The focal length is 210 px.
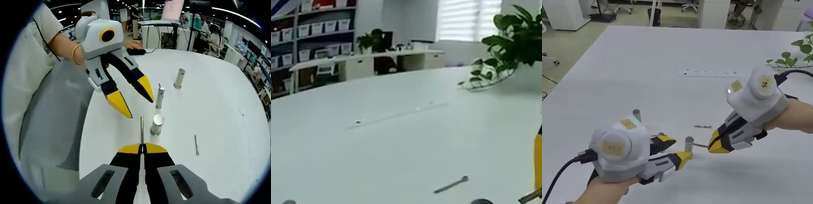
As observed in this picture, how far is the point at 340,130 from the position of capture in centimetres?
46.0

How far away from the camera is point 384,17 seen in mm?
5457

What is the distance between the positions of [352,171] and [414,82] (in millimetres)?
641

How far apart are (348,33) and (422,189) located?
5.474 m

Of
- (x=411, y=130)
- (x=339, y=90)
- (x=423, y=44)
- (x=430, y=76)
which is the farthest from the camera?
(x=423, y=44)

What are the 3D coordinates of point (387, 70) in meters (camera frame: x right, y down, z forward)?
(-0.415, -0.639, 4.330)

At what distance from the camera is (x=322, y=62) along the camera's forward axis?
3215mm

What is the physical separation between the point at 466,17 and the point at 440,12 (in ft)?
2.767

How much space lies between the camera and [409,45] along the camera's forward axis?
4.188m

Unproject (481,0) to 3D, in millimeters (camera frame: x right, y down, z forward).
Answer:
(1095, -1767, 3201)

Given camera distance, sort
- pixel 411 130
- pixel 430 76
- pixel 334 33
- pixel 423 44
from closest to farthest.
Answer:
pixel 411 130, pixel 430 76, pixel 423 44, pixel 334 33

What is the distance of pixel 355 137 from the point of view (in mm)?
417

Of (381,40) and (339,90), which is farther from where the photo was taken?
(381,40)

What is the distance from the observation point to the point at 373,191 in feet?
0.849

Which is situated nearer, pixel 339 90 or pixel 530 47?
pixel 530 47

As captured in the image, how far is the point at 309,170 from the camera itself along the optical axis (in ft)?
1.042

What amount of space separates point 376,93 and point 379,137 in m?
0.366

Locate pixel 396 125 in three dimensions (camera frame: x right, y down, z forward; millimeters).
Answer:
(-22, 50, 462)

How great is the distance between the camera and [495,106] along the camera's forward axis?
553 millimetres

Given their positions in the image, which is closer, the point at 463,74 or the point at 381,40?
the point at 463,74

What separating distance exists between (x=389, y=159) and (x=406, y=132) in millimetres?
100

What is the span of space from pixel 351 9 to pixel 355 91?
501.5 centimetres

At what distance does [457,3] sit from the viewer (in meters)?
3.786
